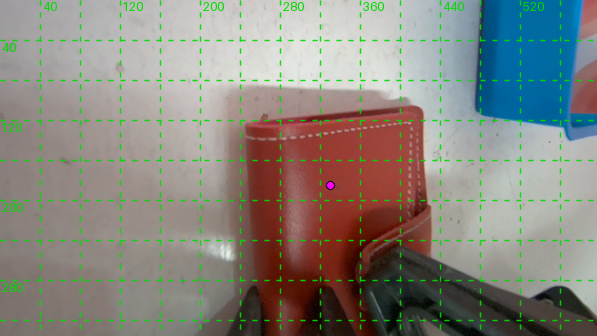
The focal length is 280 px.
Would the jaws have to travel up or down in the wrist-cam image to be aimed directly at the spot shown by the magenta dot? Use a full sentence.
To be aimed dead at the spot shown by the magenta dot, I should move in my camera view up.
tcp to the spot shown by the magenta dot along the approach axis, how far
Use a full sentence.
Along the tool axis, the spot shown by the magenta dot sits beyond the tool tip by 1.2 centimetres.
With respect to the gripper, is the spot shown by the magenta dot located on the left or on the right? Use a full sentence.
Relative to the end effector, the spot shown by the magenta dot falls on the right.
